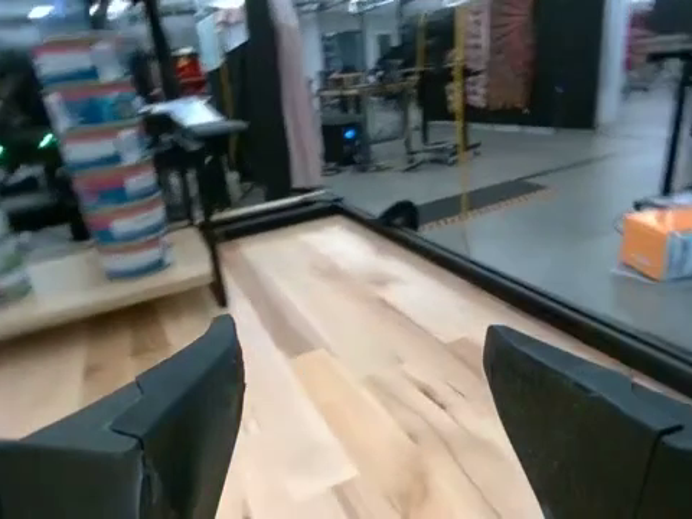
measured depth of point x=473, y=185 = 4.40 m
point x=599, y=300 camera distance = 2.25 m
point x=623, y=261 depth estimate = 2.58 m
